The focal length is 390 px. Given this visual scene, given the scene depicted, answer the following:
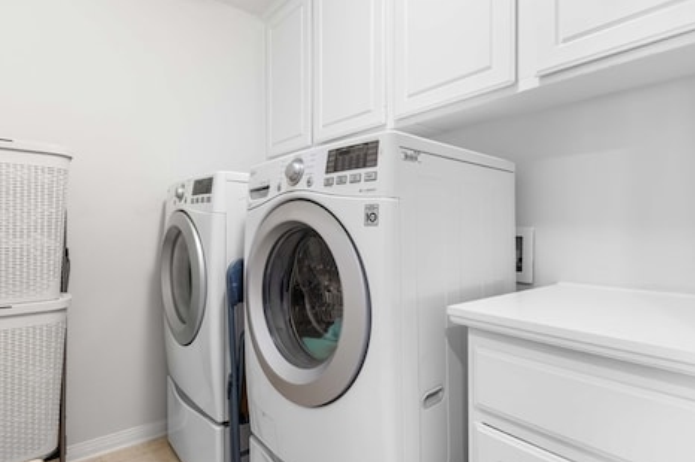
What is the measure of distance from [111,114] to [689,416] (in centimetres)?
228

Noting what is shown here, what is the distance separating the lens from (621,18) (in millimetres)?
937

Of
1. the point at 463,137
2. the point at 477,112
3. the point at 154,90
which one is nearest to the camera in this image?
the point at 477,112

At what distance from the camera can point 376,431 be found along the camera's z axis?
87 centimetres

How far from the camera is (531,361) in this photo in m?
0.77

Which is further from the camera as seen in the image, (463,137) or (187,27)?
(187,27)

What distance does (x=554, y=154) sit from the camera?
1367mm

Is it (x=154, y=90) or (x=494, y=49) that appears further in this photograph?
(x=154, y=90)

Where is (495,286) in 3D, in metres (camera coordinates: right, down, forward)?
(0.47, 0.18, 1.24)

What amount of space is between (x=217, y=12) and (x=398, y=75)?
136cm

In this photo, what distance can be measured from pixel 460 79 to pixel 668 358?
38.8 inches

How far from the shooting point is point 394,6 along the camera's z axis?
150 centimetres

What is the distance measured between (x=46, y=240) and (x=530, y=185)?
1.74 meters

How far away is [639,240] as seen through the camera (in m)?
1.17

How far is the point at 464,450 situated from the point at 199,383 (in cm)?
99

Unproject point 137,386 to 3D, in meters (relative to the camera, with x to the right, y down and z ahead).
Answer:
(-1.05, 0.79, 1.95)

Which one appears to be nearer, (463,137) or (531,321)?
(531,321)

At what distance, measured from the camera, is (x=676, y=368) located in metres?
0.58

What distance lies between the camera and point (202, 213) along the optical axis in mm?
1497

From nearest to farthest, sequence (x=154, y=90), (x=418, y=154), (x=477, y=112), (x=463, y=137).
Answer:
(x=418, y=154) < (x=477, y=112) < (x=463, y=137) < (x=154, y=90)

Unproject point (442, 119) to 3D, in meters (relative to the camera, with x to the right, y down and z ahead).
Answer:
(0.35, -0.41, 1.48)

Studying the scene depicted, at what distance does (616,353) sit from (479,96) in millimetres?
877

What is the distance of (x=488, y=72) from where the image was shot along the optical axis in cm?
121
